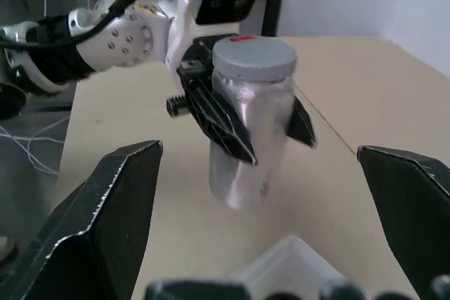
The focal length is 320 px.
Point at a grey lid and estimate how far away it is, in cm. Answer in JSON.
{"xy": [249, 58], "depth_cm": 18.8}
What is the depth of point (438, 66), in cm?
73.1
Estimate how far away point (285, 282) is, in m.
0.285
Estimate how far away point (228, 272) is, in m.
0.289
